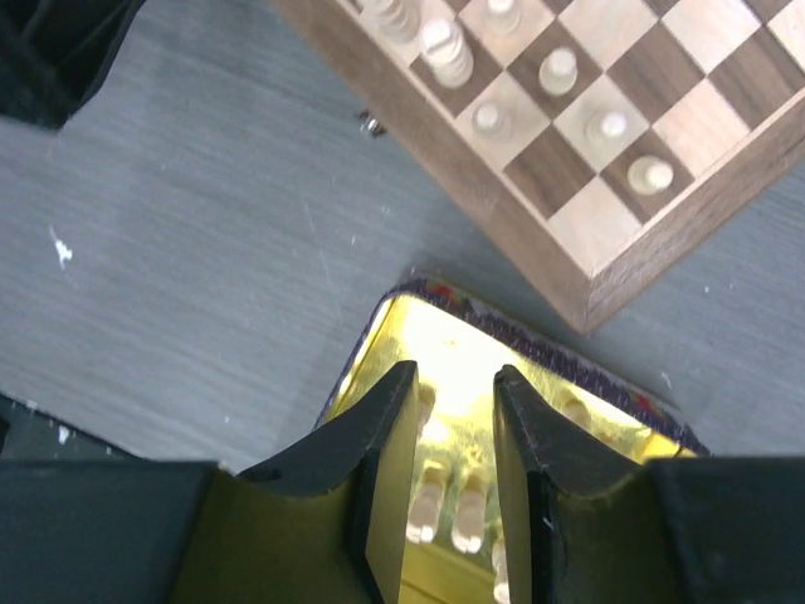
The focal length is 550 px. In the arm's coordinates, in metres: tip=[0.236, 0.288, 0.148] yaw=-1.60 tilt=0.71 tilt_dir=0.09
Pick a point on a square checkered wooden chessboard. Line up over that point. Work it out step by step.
Square checkered wooden chessboard: at (697, 66)
Spot straight below the gripper: (475, 316)
Gap right in the picture ≈ 0.092 m
Gap up in the picture ≈ 0.107 m
Picture right, in the arm's axes = (cos(yaw), sin(yaw)) = (cos(-1.60), sin(-1.60)) = (-0.029, -1.000)
Picture up, in the arm's axes = (-sin(yaw), cos(yaw)) = (1.000, -0.029)
Move = gap right × picture right + gap up × picture up = 0.092 × (-0.029, -1.000) + 0.107 × (1.000, -0.029) = (0.104, -0.095) m
Goal = tip + move = (0.236, 0.288) + (0.104, -0.095) = (0.340, 0.193) m
Distance to move = √(0.104² + (-0.095)²) = 0.141 m
Lined up already (within 0.02 m)? 0.141 ≥ 0.02, so no
